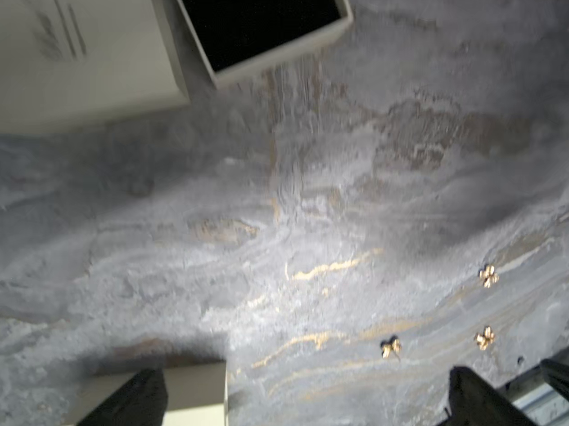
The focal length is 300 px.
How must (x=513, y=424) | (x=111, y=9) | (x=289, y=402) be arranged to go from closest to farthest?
1. (x=513, y=424)
2. (x=111, y=9)
3. (x=289, y=402)

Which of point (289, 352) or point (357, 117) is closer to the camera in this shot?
point (357, 117)

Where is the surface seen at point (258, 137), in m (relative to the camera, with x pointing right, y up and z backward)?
(-0.014, 0.041, -0.179)

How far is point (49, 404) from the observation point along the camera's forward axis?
0.627 ft

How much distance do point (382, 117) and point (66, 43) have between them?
0.525 ft

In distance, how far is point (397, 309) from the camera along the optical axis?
21.0cm

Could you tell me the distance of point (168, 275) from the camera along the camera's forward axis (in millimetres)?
186

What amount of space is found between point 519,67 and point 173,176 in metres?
0.232

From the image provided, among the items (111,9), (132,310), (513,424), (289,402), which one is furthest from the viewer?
(289,402)

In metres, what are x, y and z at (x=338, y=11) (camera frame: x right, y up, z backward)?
(0.028, 0.096, -0.152)

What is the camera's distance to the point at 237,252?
189mm

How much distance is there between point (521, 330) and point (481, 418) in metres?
0.210

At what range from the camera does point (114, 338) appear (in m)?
0.189

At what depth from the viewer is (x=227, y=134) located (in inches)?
6.95

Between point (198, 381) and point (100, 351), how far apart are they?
0.201ft

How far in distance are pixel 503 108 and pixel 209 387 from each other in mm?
252

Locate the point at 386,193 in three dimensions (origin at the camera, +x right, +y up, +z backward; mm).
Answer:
(67, 12, -194)

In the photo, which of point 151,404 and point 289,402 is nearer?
point 151,404

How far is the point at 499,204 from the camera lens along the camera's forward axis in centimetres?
20.6

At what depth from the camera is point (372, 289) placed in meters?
0.205

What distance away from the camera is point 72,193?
0.172 meters

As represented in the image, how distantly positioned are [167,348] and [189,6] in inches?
7.04

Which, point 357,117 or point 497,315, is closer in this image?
point 357,117
